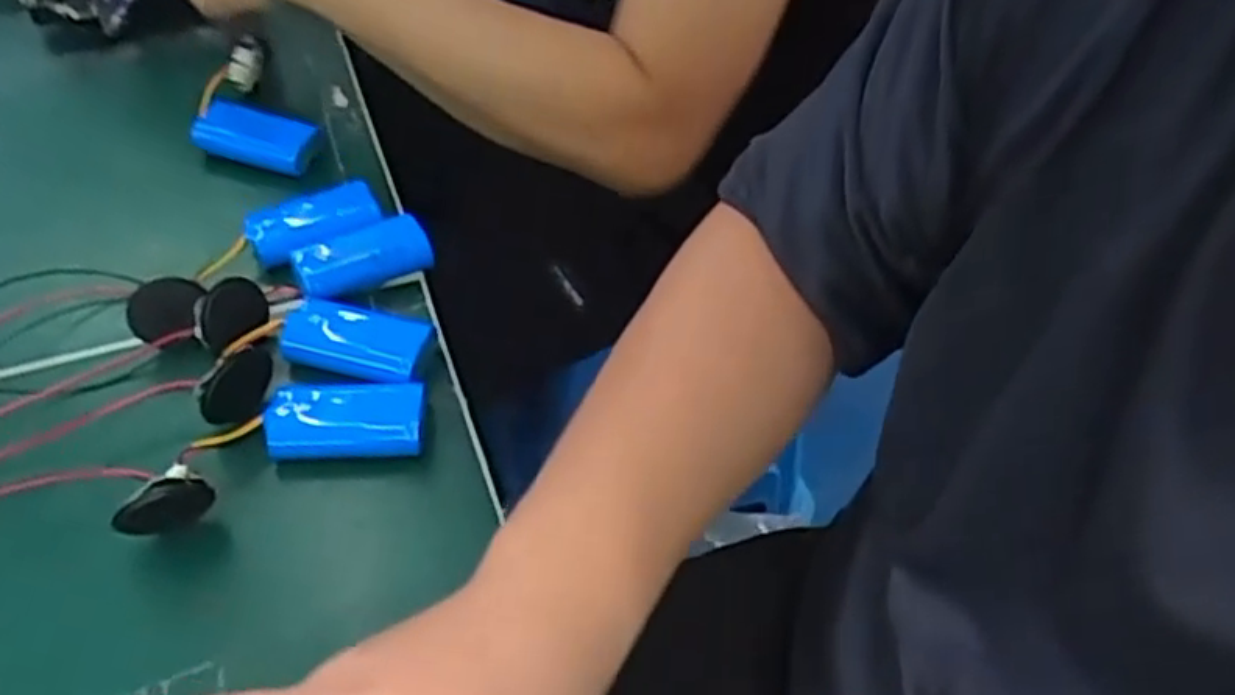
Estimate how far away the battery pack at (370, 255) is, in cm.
49.9
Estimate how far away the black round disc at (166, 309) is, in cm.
45.6
